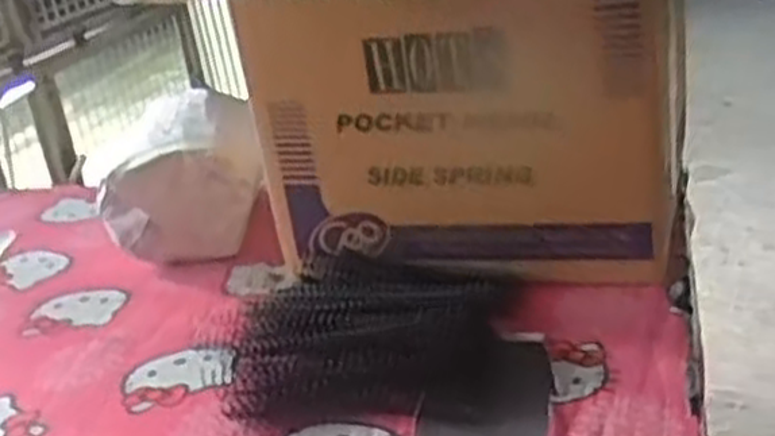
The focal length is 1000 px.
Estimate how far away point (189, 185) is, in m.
0.845
